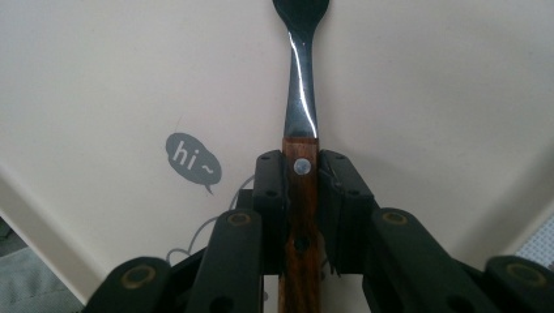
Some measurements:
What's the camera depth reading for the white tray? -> 10.4 centimeters from the camera.
